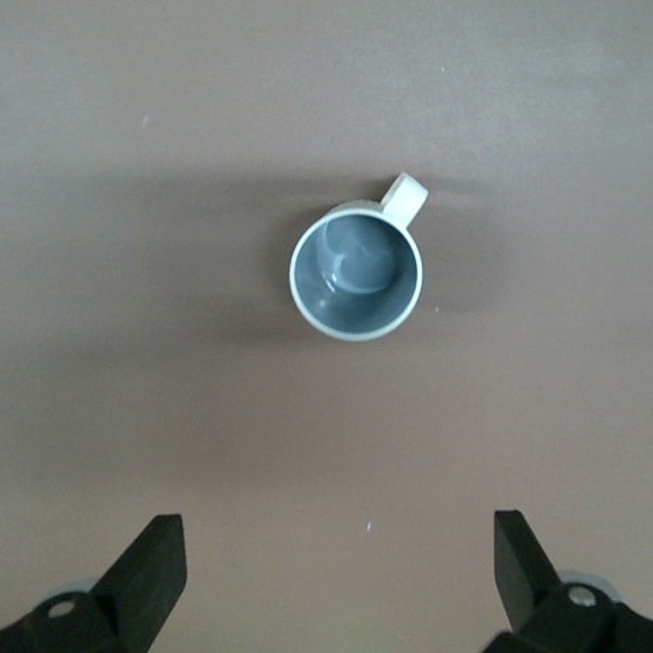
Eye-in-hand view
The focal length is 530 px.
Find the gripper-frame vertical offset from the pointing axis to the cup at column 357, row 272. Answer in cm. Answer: 7.4 up
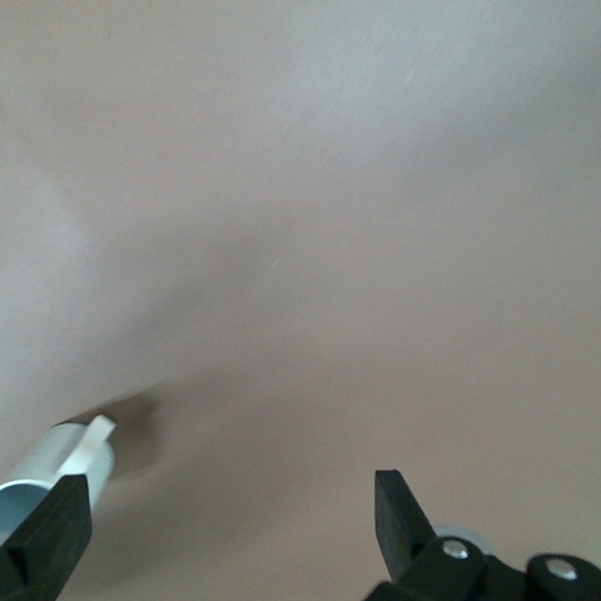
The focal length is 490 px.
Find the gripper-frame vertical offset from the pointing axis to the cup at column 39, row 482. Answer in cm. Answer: 10.4 down
